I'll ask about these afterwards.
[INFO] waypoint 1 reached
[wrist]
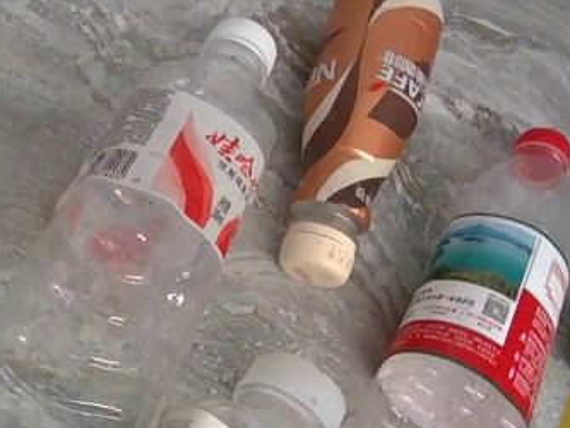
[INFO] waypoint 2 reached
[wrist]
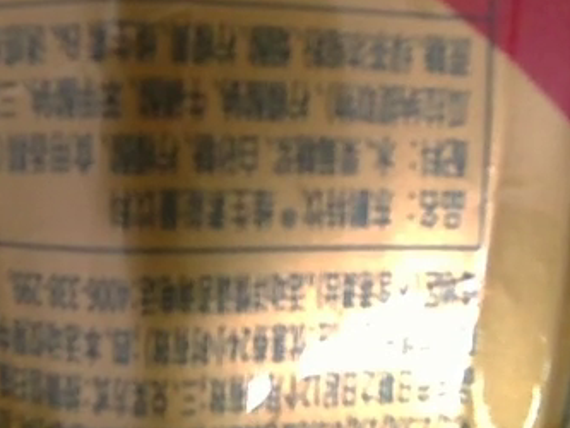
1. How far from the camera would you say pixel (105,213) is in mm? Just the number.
48
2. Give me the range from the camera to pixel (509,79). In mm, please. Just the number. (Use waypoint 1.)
486
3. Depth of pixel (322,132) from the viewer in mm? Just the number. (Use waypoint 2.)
51
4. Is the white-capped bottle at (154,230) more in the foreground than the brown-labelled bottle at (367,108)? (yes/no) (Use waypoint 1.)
Yes.
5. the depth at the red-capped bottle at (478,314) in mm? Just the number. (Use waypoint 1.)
299
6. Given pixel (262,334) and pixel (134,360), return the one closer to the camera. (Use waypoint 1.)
pixel (134,360)
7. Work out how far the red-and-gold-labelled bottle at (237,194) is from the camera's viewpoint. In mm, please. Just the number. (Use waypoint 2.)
50
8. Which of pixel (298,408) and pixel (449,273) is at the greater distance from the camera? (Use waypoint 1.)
pixel (449,273)
